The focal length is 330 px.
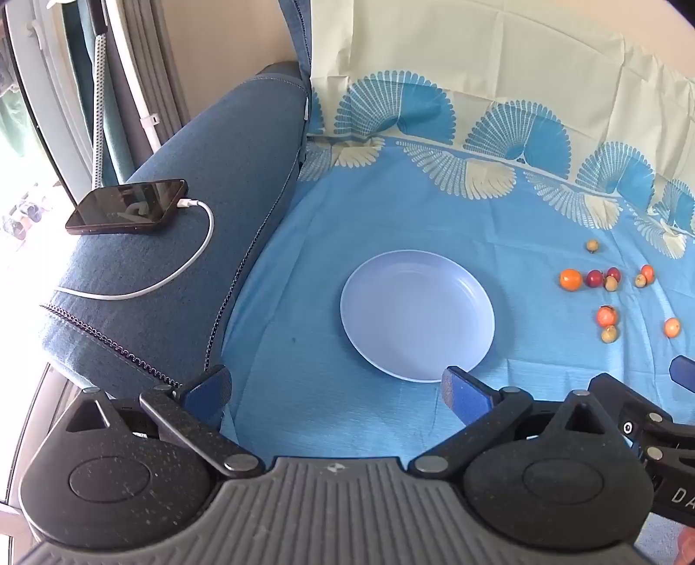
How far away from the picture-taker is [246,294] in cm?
40.6

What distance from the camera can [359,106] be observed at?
22.56 inches

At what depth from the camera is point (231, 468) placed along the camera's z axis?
0.189 ft

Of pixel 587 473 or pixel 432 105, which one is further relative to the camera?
pixel 432 105

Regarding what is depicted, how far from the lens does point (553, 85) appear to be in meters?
0.473

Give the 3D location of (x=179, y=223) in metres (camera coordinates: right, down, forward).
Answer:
(-0.160, -0.067, 0.291)

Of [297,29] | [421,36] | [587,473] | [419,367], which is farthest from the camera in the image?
[297,29]

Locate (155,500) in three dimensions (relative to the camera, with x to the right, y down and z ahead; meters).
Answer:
(-0.034, 0.039, 0.043)

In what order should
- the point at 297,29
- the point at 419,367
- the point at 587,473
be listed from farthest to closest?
the point at 297,29 → the point at 419,367 → the point at 587,473

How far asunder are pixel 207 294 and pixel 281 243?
161 millimetres

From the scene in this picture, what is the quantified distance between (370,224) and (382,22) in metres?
0.426

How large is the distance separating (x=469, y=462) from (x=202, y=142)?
455 millimetres

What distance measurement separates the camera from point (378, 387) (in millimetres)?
339

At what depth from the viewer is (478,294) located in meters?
0.398

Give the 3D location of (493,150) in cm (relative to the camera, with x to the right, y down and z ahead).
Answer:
(33.8, -30.8, 60.4)

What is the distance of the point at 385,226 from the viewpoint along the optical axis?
19.53 inches

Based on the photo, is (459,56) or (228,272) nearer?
(228,272)

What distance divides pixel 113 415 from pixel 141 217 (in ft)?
0.849

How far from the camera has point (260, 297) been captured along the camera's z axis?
0.411 meters

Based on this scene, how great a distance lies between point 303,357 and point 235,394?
88mm

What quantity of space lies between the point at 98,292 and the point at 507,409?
0.978 ft

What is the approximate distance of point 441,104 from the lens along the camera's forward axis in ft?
1.841
